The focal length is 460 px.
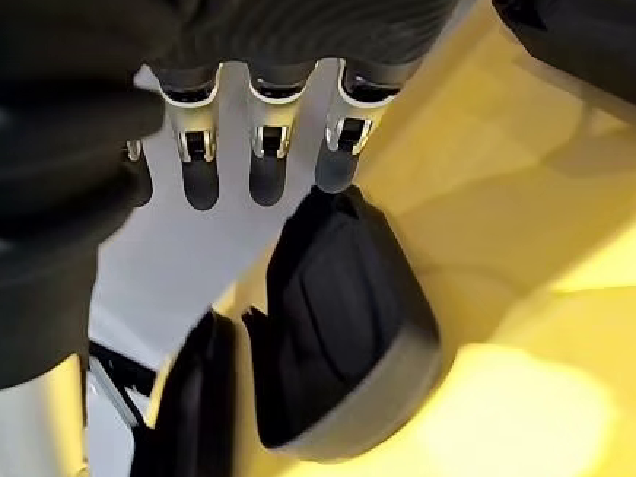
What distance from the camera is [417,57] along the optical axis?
0.102m

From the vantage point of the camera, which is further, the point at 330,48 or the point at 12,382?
the point at 330,48

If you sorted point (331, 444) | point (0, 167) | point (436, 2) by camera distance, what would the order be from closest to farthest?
point (0, 167), point (436, 2), point (331, 444)

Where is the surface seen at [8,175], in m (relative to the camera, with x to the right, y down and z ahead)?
(-0.034, -0.007, 0.047)

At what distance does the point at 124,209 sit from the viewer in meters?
0.063

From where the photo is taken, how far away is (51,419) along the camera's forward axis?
74mm

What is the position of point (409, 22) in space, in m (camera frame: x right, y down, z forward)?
(0.015, -0.036, 0.085)

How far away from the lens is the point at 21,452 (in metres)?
0.075

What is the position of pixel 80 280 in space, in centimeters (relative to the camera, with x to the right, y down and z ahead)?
(-3.4, 0.6, 6.2)

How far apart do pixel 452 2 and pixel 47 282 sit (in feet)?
0.262

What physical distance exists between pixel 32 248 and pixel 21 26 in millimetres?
24

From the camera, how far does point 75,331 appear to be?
6.7cm

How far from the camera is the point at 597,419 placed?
18.8 centimetres

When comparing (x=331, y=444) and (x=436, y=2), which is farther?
(x=331, y=444)

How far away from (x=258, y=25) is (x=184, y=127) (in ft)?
0.275

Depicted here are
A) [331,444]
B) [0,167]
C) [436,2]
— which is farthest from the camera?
[331,444]

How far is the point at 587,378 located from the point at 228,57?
0.192 m

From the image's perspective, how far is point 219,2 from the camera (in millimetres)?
62

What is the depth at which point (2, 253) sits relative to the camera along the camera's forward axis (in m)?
0.050

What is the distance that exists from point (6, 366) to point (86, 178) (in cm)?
3.3

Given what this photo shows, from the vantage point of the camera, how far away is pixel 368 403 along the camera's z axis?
255 millimetres

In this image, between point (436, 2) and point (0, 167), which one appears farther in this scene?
point (436, 2)
